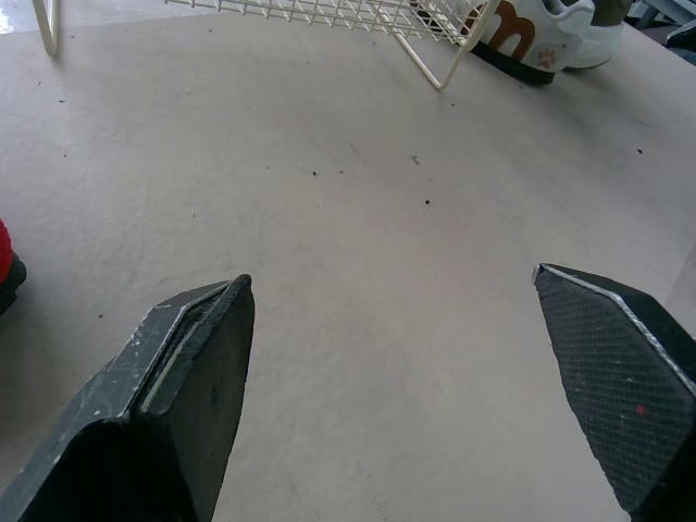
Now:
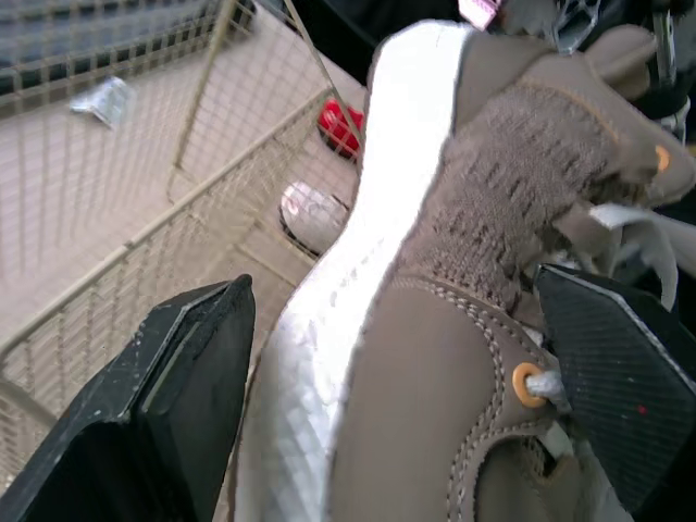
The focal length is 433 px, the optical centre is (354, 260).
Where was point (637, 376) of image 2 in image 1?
on the gripper
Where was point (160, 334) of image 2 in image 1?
on the gripper
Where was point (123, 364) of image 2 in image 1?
on the gripper
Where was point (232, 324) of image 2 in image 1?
on the gripper
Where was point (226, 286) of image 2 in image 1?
on the gripper
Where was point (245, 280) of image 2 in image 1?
on the gripper
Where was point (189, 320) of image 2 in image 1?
on the gripper
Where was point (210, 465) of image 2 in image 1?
on the gripper
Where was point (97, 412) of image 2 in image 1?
on the gripper
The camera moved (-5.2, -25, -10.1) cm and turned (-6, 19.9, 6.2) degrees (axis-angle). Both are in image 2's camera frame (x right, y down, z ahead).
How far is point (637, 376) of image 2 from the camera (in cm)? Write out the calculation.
Match in image 1: it moves with the camera, so can't triangulate
Depth by eye ≈ 6.7 cm
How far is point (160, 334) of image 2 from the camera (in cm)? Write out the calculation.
Match in image 1: it moves with the camera, so can't triangulate
Depth by eye ≈ 6.8 cm
